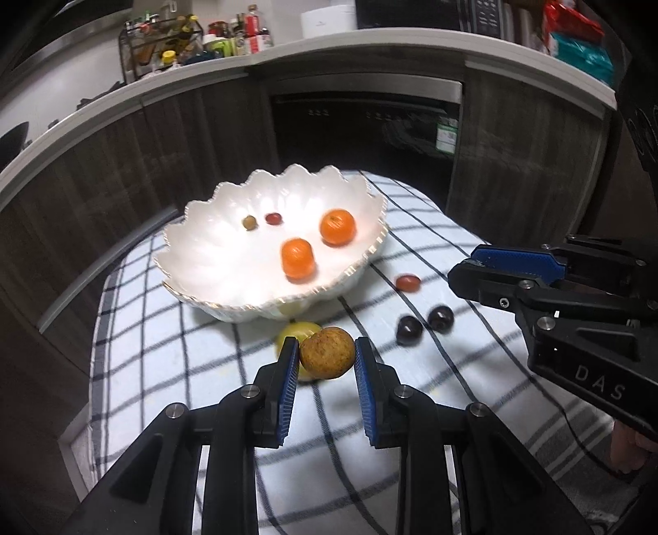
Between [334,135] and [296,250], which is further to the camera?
[334,135]

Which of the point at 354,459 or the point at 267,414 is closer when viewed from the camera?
the point at 267,414

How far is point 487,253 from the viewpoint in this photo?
12.3cm

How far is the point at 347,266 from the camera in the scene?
0.952 feet

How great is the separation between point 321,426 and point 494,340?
0.183 metres

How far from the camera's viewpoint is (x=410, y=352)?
8.50 inches

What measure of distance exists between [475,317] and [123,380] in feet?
1.290

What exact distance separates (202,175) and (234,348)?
63.8 cm

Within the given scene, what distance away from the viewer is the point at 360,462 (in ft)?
0.499

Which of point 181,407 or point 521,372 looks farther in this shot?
point 521,372

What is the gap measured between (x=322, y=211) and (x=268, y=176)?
0.110 meters

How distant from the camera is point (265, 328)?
0.251 metres

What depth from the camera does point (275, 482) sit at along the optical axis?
0.468ft

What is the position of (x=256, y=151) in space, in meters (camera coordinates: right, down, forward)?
(-0.240, -0.447, 0.775)

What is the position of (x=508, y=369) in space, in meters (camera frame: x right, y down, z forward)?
(0.173, 0.084, 0.182)

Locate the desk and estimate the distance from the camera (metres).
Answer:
(172, 354), 0.229 metres

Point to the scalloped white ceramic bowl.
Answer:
(230,304)

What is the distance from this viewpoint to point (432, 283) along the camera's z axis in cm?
26.9

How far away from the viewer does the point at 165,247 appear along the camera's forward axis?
370 millimetres
